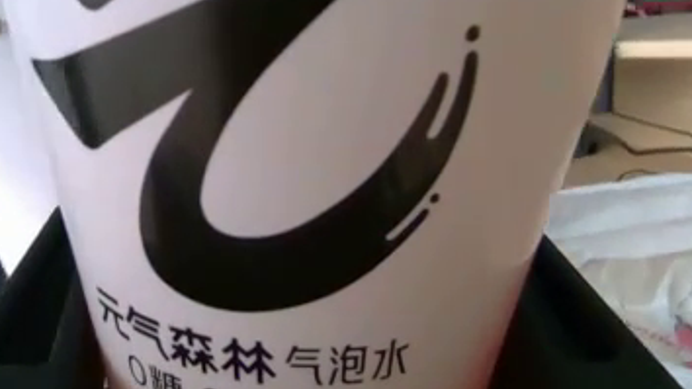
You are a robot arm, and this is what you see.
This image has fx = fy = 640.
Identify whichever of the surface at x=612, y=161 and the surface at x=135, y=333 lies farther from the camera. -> Probably the surface at x=612, y=161.
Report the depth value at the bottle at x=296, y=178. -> It's about 61 millimeters away.
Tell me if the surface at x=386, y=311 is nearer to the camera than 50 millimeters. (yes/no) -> no
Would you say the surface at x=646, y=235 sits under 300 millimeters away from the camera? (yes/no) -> no
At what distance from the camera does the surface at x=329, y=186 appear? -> Close to 62 millimeters.
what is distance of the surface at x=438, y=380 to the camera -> About 81 millimeters.
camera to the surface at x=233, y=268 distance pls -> That's 66 millimeters.
